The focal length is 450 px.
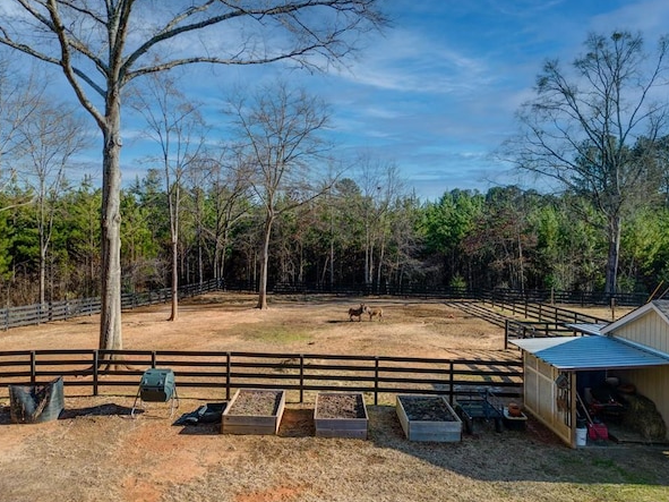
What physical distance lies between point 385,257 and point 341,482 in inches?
1376

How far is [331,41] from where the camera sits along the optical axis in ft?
36.0

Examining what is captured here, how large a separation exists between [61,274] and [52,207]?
7943 mm

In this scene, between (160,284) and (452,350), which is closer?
(452,350)

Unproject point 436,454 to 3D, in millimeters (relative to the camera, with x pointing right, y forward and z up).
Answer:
(1581, 6994, -3160)

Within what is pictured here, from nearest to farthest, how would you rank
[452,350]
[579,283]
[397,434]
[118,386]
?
[397,434] < [118,386] < [452,350] < [579,283]

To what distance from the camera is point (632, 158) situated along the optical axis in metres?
26.7

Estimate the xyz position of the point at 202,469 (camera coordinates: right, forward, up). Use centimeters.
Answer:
(-187, 637, -308)

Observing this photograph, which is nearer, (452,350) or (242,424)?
(242,424)

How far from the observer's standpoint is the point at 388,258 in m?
40.5

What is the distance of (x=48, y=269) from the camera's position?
29.0m

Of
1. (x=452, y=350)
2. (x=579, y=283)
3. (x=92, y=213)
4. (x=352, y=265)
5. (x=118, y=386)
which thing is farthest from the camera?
(x=352, y=265)

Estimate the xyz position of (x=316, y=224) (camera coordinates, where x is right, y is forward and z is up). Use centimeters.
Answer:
(-150, 3728, 215)

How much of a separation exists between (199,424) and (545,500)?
18.2ft

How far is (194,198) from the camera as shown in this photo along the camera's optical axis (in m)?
34.4

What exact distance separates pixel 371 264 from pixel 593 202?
59.0ft

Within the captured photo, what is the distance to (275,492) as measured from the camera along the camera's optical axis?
5.78 meters

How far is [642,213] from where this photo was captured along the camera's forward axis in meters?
31.1

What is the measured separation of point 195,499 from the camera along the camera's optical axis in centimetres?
558

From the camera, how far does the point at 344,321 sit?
850 inches

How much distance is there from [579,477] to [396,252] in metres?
33.3

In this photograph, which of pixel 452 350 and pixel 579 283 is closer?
pixel 452 350

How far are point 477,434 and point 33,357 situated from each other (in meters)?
8.98
